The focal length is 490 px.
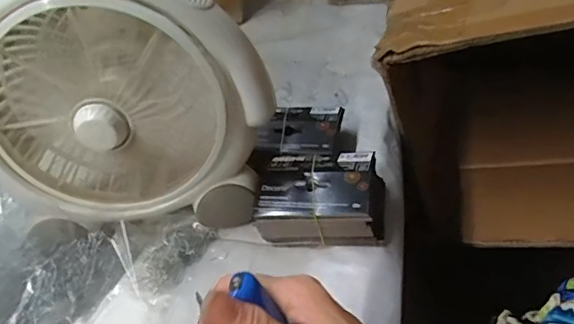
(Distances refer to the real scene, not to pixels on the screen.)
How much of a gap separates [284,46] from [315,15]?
0.09 m

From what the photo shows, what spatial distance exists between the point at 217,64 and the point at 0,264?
0.24 m

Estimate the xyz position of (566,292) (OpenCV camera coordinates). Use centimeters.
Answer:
(16.8, 7.9, 29.4)

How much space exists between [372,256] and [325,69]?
310 millimetres

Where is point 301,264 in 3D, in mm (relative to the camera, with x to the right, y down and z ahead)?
(13, 89, 427)

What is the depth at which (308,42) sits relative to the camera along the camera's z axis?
69.5cm

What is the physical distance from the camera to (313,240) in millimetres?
432

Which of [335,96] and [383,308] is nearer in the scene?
[383,308]

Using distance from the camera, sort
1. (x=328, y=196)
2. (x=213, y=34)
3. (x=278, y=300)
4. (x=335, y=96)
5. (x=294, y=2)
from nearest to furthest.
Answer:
(x=278, y=300) → (x=213, y=34) → (x=328, y=196) → (x=335, y=96) → (x=294, y=2)

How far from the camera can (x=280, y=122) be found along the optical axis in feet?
1.65

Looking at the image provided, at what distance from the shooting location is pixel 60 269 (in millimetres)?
408

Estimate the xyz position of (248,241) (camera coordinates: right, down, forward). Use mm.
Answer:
(-35, 73, 449)

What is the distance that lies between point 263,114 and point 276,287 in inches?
8.12

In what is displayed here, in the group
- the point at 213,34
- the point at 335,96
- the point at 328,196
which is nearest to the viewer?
the point at 213,34

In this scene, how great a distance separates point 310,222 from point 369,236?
2.04 inches

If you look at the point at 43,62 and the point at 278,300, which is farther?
the point at 43,62

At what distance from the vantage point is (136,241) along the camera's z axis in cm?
45.4

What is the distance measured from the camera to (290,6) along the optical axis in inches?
30.55

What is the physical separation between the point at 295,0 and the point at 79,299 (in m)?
0.57

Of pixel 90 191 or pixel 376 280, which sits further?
pixel 90 191

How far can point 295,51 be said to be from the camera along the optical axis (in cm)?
67.8

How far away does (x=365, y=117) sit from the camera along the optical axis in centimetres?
54.5

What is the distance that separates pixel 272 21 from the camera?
750 mm
